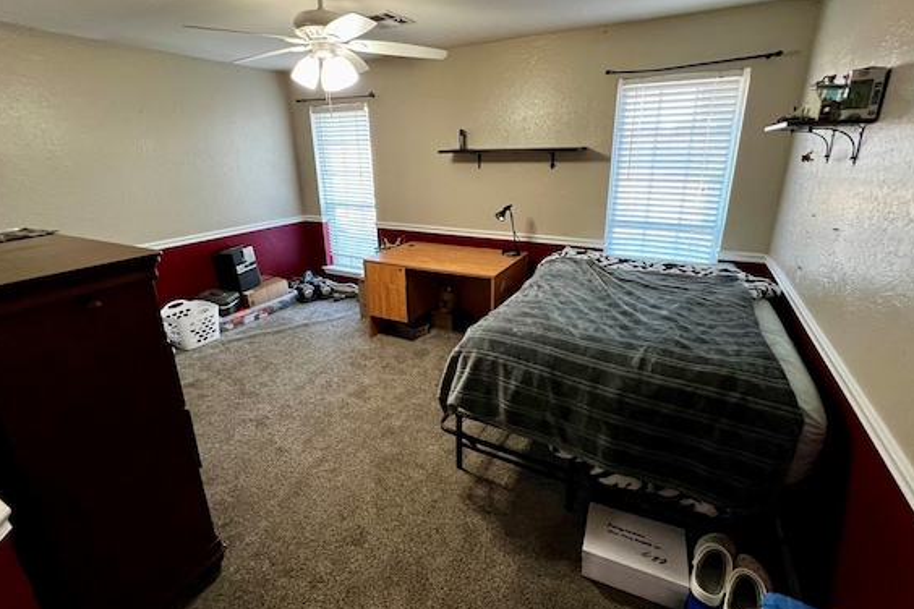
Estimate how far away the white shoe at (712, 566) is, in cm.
137.5
